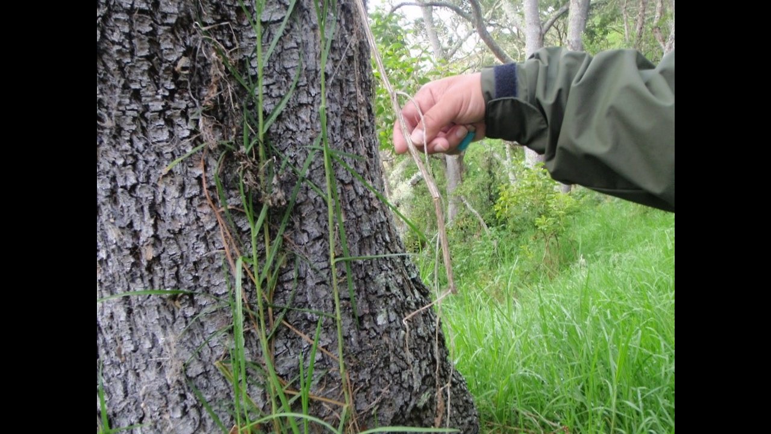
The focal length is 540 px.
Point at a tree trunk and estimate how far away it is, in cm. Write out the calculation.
Pixel: (453, 184)
Opposite edges: (451, 222), (454, 155)
Apparent size = sqrt((454 - 451)**2 + (222 - 155)**2) = 67 px
Actual size ~ 58.8 cm
Distance from the camera = focal length * actual size / apparent size = 540 * 58.8 / 67 = 473.9 cm
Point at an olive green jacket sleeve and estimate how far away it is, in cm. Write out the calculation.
Pixel: (591, 119)
Opposite edges: (482, 74), (673, 153)
Apparent size = sqrt((673 - 482)**2 + (153 - 74)**2) = 207 px
Actual size ~ 26.4 cm
Distance from the camera = focal length * actual size / apparent size = 540 * 26.4 / 207 = 68.9 cm
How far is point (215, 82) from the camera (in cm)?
56.6
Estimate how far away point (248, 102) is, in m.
0.580
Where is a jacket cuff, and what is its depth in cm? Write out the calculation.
Pixel: (511, 109)
Opposite edges: (489, 68), (540, 153)
Apparent size = sqrt((540 - 489)**2 + (153 - 68)**2) = 99 px
Actual size ~ 13.8 cm
Distance from the camera = focal length * actual size / apparent size = 540 * 13.8 / 99 = 75.3 cm
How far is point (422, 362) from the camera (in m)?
0.699
